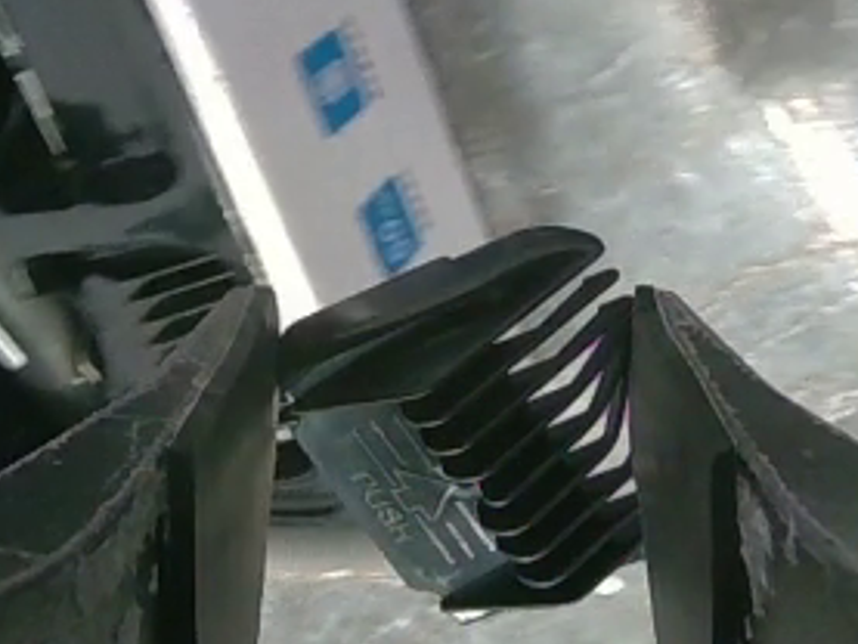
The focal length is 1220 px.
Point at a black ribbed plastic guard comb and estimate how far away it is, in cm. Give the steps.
Location: (453, 397)
Opposite edges: (427, 267), (539, 605)
Size in pixels = √((539 − 427)² + (605 − 267)²) = 356 px
Actual size ≈ 4.4 cm
Depth = focal length × actual size ÷ size in pixels = 1220 × 4.4 ÷ 356 = 15.1 cm
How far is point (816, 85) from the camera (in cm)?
20.9
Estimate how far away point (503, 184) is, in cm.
24.4
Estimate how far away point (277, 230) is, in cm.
19.0
